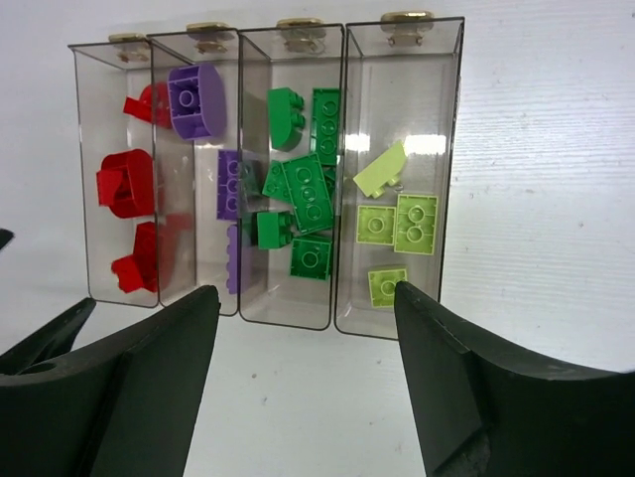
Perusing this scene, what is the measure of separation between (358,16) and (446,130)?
0.121m

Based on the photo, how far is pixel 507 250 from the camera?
32.2cm

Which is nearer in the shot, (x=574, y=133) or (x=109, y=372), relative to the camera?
(x=109, y=372)

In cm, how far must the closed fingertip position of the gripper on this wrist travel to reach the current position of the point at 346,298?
21.9

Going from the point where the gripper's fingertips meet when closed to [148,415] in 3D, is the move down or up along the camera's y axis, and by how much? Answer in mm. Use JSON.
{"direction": "down", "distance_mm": 20}

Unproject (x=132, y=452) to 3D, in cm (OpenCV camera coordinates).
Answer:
(-3.9, 4.4, 8.1)

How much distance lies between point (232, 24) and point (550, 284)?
0.356m

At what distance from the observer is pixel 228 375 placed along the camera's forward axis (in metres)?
0.407

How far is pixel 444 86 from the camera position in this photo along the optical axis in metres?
0.317

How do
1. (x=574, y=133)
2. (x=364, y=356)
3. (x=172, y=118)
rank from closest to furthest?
(x=574, y=133), (x=172, y=118), (x=364, y=356)

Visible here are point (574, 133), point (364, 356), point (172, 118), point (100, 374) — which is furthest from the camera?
point (364, 356)

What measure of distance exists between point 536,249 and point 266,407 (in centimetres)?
29.5

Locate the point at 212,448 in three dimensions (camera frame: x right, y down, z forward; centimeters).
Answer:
(-11.6, 22.6, 42.4)

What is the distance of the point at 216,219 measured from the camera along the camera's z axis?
1.263ft

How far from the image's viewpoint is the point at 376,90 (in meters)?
0.331

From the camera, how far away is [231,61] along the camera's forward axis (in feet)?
1.174

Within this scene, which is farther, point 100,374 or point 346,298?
point 346,298

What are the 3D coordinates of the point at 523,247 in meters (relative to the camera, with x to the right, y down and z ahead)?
(0.166, 0.005, 0.318)

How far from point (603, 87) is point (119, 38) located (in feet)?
1.274

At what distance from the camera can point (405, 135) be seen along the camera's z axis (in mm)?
330

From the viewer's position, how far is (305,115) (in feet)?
1.139

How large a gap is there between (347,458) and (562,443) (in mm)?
382

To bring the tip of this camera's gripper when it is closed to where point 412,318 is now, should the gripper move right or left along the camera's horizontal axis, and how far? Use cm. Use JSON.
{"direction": "right", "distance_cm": 3.4}

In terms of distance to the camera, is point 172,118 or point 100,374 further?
point 172,118

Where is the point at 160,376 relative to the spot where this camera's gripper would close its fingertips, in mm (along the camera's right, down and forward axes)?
(-33, 13, -55)

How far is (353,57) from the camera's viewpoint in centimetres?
31.1

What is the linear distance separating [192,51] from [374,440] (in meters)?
0.393
